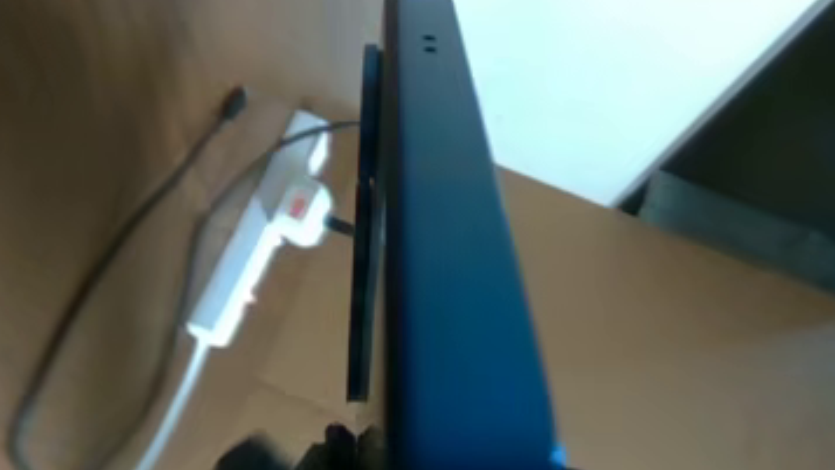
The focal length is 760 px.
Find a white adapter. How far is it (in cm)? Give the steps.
Location: (286, 213)
Opposite edges: (217, 347), (329, 134)
Span in the image = sqrt((329 - 217)^2 + (347 - 134)^2) = 241 px
Real span ≈ 20.2 cm
Distance from the camera = focal length * real span / span in the image = 760 * 20.2 / 241 = 63.7 cm
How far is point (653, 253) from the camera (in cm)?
103.6
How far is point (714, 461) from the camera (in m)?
0.951
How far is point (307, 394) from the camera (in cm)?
101.8
